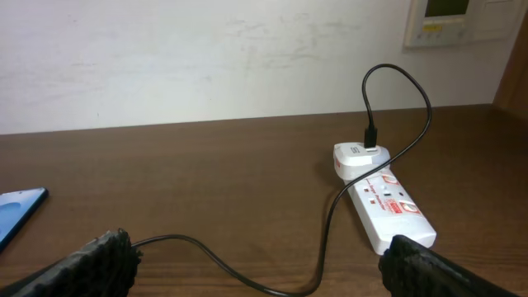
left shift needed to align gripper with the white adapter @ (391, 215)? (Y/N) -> N
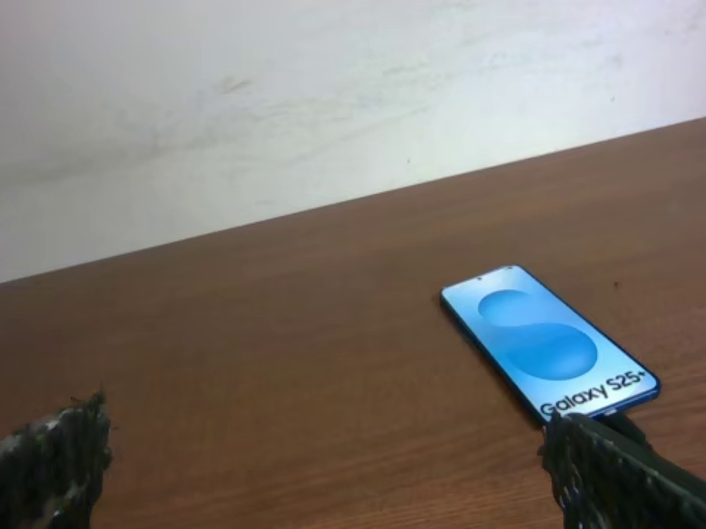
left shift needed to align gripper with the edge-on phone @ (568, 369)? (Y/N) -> N
